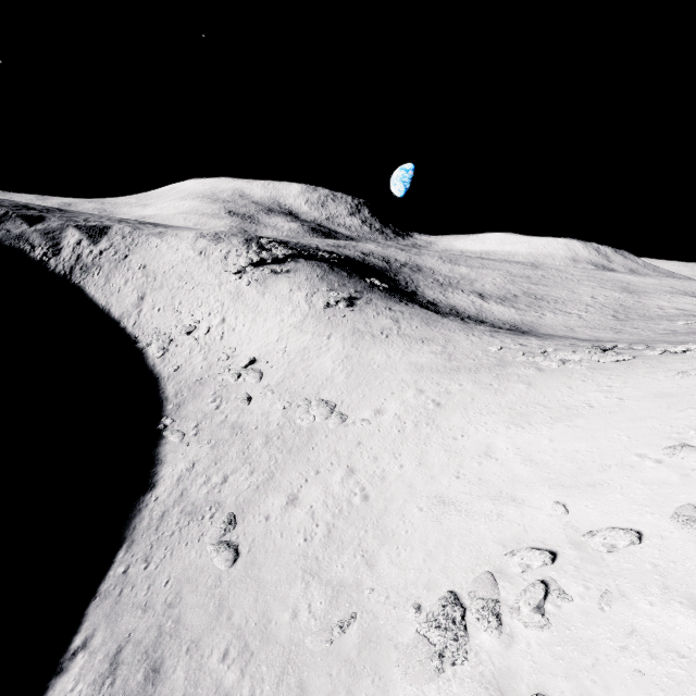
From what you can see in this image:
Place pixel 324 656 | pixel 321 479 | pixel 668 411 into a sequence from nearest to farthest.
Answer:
pixel 324 656
pixel 668 411
pixel 321 479

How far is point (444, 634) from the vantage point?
30.2ft

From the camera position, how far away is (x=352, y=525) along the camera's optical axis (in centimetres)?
1492

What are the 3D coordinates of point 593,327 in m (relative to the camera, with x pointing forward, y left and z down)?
(43.44, -30.61, -2.51)

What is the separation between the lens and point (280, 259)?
47.0 m

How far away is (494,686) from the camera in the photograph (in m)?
7.87

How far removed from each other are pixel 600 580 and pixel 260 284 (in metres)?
39.8

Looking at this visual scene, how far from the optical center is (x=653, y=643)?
24.1ft

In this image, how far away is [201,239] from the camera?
47406mm

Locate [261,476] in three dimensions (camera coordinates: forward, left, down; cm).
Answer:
(1977, 491, 732)

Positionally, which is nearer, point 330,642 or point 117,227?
point 330,642

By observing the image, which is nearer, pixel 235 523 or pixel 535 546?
pixel 535 546

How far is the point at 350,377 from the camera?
2834 cm

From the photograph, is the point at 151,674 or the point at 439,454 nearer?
the point at 151,674

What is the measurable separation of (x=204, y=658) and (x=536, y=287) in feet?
241

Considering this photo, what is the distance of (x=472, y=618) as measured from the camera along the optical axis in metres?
9.50

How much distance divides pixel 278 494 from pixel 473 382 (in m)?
14.0

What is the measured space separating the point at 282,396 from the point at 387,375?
8608mm

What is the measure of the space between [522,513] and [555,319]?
4482 centimetres

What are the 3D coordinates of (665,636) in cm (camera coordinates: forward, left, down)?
(736, -670, 611)

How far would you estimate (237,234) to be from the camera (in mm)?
51844

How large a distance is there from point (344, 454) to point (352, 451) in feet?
1.71

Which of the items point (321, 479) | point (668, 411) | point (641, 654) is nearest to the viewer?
point (641, 654)
